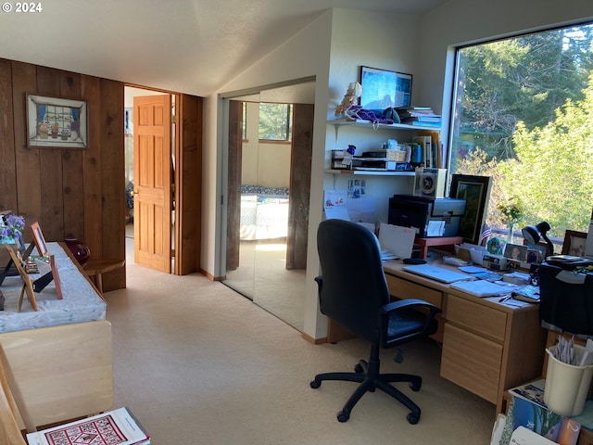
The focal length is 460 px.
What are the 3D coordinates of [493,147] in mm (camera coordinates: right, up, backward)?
(1381, 523, -3254)

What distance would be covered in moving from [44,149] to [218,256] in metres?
1.91

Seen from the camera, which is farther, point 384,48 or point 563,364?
point 384,48

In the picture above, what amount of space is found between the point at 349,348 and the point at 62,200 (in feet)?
8.83

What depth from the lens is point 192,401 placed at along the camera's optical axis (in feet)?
8.61

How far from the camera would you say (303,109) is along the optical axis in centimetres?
375

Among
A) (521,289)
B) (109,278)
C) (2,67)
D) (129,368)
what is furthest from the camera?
(109,278)

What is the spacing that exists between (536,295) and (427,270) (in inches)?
24.9

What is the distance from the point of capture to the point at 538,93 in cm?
296

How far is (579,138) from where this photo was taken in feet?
9.05

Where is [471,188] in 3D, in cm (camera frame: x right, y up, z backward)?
(122, 24, -325)

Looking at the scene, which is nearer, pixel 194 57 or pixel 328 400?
pixel 328 400

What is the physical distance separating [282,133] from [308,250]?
3.68 feet

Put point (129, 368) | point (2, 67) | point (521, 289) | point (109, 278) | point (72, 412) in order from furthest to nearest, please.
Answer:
point (109, 278) → point (2, 67) → point (129, 368) → point (521, 289) → point (72, 412)

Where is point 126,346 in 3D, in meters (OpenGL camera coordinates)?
(-1.20, -0.87, -3.28)

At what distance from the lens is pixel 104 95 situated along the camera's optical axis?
4.14 metres

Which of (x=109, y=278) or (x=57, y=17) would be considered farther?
(x=109, y=278)

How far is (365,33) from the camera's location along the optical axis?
11.1 feet

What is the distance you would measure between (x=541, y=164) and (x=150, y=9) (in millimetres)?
2731

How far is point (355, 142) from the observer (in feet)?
11.3

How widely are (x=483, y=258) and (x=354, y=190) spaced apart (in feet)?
3.40

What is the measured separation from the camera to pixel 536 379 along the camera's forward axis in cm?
241

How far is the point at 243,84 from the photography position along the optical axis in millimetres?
4273
